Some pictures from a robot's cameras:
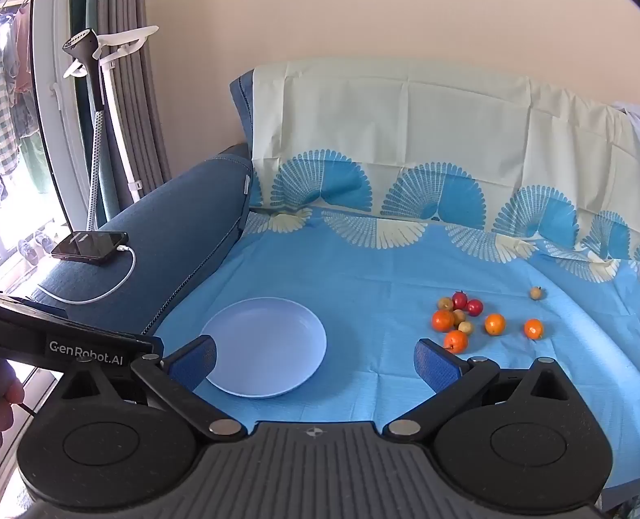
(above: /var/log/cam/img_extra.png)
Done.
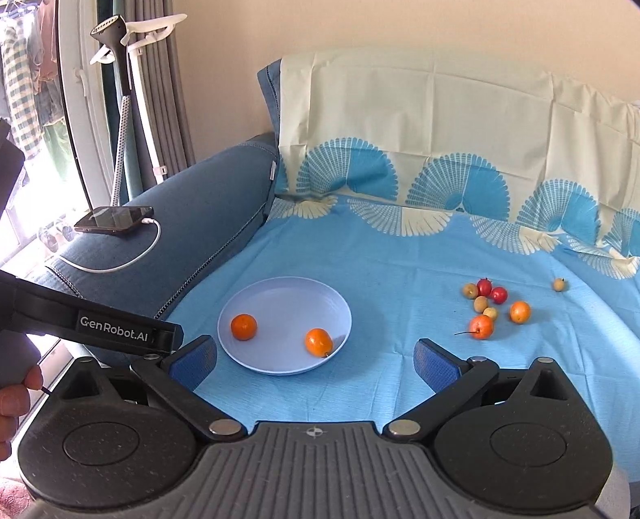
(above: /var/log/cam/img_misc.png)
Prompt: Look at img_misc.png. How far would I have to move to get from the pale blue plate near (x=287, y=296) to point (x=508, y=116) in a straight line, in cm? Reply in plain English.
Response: Estimated: 66.5 cm.

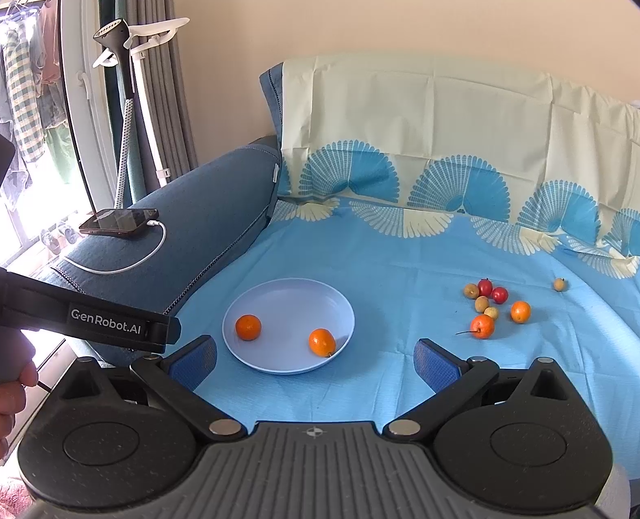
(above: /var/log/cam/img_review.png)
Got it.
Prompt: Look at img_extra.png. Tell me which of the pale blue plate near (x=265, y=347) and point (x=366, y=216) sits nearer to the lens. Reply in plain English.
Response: the pale blue plate near (x=265, y=347)

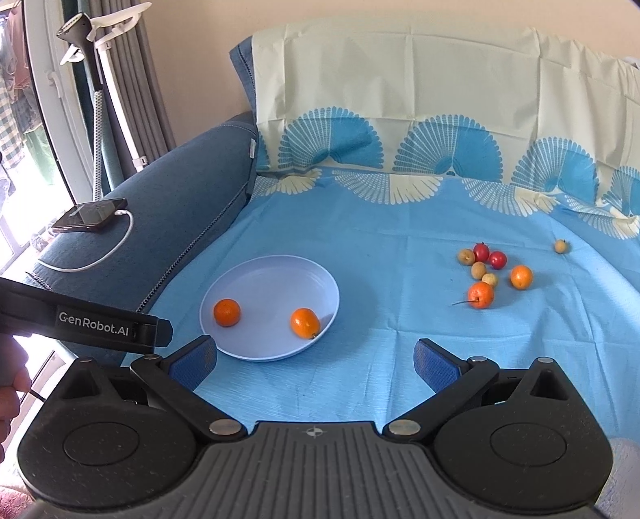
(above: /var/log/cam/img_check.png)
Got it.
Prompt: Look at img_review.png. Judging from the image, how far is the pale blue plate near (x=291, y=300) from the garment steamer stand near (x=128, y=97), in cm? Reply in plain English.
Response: Around 76.2 cm, point to point.

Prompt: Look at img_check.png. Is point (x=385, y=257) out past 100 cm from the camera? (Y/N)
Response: N.

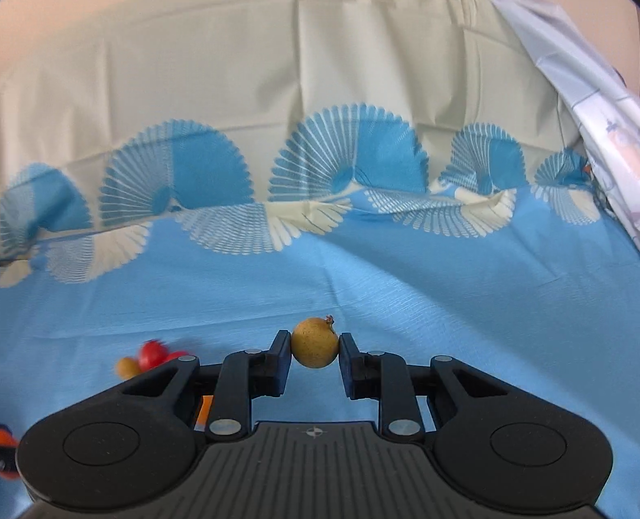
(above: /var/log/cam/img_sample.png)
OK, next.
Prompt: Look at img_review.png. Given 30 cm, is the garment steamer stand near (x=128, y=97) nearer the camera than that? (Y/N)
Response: N.

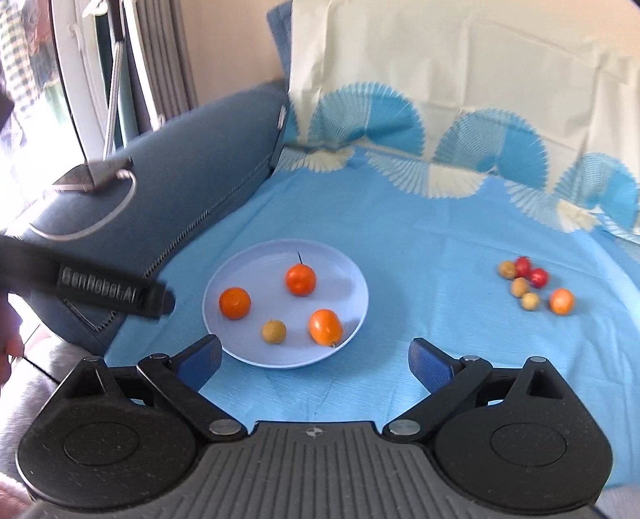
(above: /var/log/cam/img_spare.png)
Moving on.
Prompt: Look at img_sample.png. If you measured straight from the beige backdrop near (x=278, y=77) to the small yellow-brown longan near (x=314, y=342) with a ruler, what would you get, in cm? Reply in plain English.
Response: It comes to 42.9 cm.

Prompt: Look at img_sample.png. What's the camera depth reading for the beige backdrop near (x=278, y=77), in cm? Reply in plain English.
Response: 40.7 cm from the camera.

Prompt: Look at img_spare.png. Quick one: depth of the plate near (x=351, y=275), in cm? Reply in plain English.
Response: Looks like 38.7 cm.

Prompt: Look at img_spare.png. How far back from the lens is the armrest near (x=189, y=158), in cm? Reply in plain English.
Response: Estimated at 43.7 cm.

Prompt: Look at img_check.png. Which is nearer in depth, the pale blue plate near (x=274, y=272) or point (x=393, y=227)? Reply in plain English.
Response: The pale blue plate near (x=274, y=272) is nearer.

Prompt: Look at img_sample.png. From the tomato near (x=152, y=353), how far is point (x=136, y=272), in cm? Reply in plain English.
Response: The distance is about 17.3 cm.

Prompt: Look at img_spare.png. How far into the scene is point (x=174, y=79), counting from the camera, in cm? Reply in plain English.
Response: Somewhere near 82.3 cm.

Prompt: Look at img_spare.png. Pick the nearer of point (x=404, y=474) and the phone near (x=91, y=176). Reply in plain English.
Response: Point (x=404, y=474) is closer.

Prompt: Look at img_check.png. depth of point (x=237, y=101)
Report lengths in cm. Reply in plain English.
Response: I'd say 90.9 cm.

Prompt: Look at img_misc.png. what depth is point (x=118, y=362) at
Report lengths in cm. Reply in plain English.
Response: About 33.6 cm from the camera.

